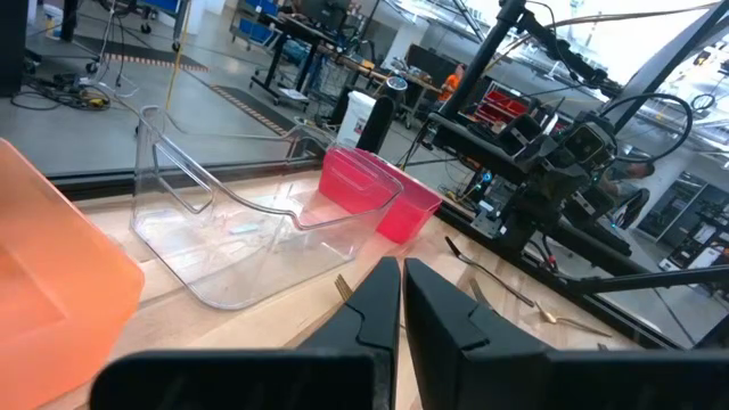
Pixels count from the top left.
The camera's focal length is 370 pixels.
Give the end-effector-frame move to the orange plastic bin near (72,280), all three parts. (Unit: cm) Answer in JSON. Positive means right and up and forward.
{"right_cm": -19.6, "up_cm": -6.6, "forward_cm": 10.3}
